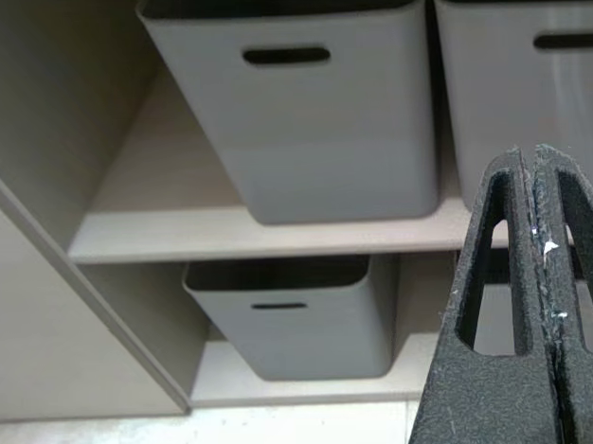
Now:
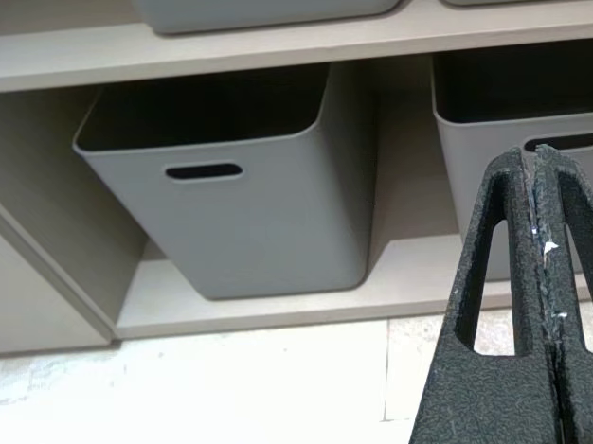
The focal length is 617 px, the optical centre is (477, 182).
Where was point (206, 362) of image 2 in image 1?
[260, 430]
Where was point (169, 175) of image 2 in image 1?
[252, 307]
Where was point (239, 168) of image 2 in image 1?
[305, 305]
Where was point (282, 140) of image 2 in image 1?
[338, 291]
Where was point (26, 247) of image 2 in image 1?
[137, 350]
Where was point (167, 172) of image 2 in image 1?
[251, 306]
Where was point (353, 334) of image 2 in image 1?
[378, 412]
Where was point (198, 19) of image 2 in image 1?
[291, 217]
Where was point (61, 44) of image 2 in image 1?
[187, 224]
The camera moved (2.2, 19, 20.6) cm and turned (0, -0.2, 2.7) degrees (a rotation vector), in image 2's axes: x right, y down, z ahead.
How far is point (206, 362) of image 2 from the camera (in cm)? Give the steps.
In image 1: (260, 430)
Lens distortion: small
With the camera's turn undone = (260, 430) rotated by (0, 0.2, -2.7) degrees = (274, 440)
Shift in y = 440 - 362 = 78 px
Pixels from centre = 440 - 182 = 258 px
Depth = (focal length * move down - pixels from centre * move ahead) / shift = (617 * 19 - 258 * 20.6) / 78 = (11723 - 5314.8) / 78 = 6408.2 / 78 = 82.2 cm
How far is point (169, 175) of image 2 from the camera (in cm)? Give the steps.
In image 1: (252, 307)
Lens distortion: small
With the camera's turn undone = (252, 307) rotated by (0, 0.2, -2.7) degrees = (261, 317)
Shift in y = 317 - 175 = 142 px
Pixels from centre = 317 - 182 = 135 px
Depth = (focal length * move down - pixels from centre * move ahead) / shift = (617 * 19 - 135 * 20.6) / 142 = (11723 - 2781) / 142 = 8942 / 142 = 63.0 cm
